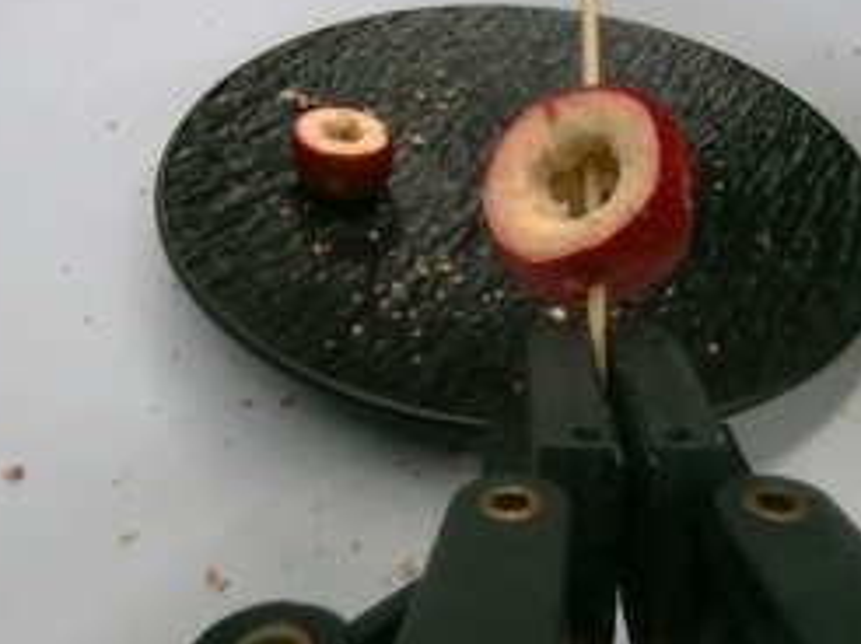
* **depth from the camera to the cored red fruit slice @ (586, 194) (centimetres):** 9.3
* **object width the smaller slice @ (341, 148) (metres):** 0.027
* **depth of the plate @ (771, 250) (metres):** 0.217
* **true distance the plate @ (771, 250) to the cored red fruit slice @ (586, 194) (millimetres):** 140
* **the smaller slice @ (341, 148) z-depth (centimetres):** 21.1
